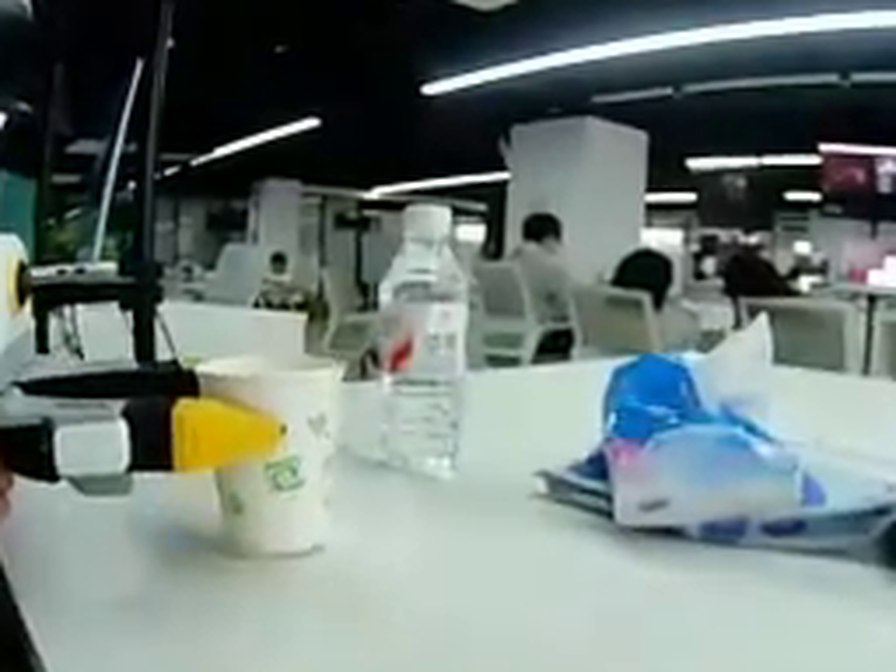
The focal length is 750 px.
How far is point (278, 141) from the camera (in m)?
5.064
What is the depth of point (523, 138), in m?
4.975
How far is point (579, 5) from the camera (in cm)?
429.3
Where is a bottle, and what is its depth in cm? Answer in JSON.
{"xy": [425, 285], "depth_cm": 50.0}
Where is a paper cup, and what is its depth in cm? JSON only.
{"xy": [271, 502], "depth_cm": 33.7}
